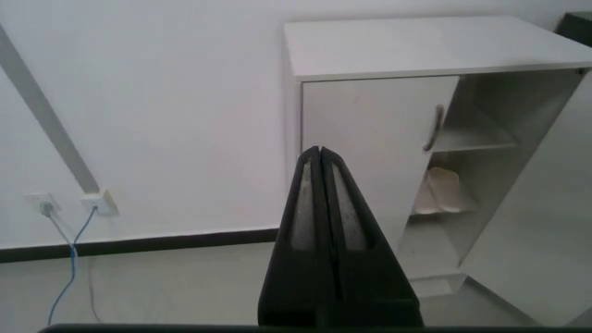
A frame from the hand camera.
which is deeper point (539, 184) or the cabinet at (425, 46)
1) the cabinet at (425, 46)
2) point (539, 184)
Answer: 2
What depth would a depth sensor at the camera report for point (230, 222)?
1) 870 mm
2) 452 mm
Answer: 1
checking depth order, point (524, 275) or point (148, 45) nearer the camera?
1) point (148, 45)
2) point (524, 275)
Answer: 1
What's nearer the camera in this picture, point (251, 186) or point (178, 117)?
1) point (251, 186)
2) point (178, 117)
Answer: 2
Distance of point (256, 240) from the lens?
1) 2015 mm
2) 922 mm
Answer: 2
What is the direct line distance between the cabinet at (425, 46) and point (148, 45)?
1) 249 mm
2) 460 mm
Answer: 2
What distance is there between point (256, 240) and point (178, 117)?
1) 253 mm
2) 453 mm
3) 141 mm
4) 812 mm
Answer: 2
